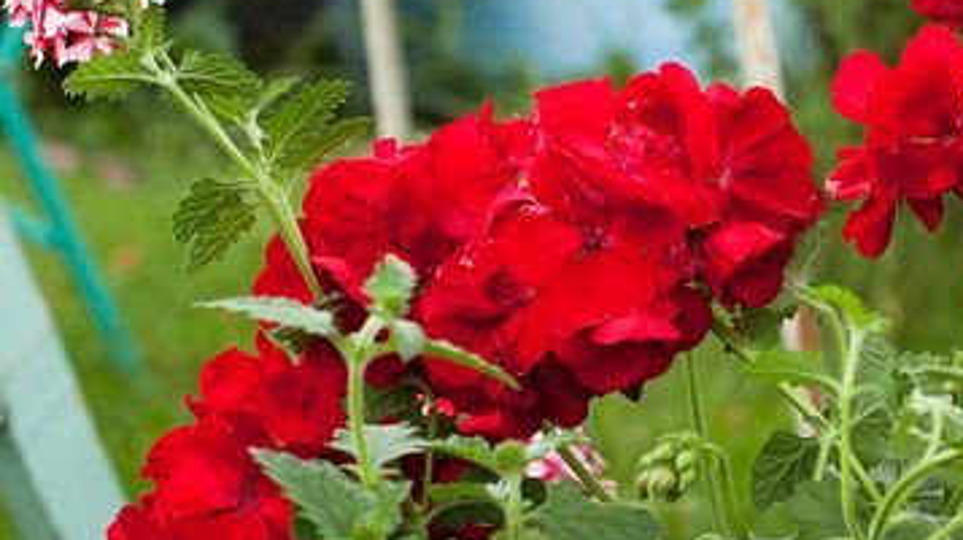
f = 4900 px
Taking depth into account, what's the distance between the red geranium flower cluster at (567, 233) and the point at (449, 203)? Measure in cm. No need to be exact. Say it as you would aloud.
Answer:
Five centimetres
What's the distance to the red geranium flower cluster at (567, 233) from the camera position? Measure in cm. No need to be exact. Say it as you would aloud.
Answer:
One hundred sixty-six centimetres
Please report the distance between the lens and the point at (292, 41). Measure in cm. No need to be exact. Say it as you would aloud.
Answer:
Four hundred seven centimetres
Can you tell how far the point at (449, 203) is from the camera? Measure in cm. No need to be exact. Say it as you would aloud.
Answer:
One hundred sixty-eight centimetres
